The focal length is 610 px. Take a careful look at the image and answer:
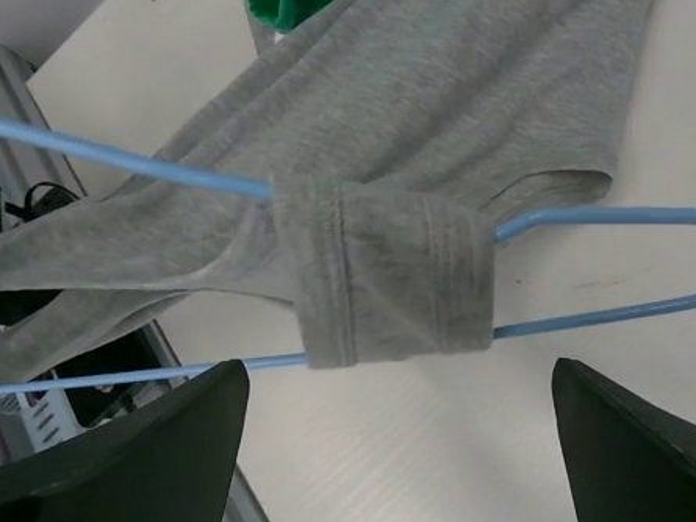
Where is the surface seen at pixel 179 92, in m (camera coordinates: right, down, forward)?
(-0.131, -0.131, 0.500)

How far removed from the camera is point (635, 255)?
30.7 centimetres

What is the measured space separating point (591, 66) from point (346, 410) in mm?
239

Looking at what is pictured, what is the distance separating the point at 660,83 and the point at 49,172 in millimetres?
470

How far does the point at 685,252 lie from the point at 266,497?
0.885 feet

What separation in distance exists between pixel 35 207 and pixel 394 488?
370 millimetres

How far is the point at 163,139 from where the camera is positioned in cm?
49.1

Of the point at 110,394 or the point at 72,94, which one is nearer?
the point at 110,394

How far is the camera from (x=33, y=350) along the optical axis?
254 millimetres

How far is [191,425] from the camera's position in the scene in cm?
11.5

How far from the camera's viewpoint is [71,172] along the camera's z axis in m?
0.527

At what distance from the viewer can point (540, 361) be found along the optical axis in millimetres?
311

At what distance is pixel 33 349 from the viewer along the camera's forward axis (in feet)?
0.834

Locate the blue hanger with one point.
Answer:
(635,214)

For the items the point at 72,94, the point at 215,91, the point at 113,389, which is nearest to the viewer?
the point at 113,389

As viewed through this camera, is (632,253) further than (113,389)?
No

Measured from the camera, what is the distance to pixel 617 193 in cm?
32.3

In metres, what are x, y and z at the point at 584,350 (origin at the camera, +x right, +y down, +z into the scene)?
(0.122, 0.046, 0.303)
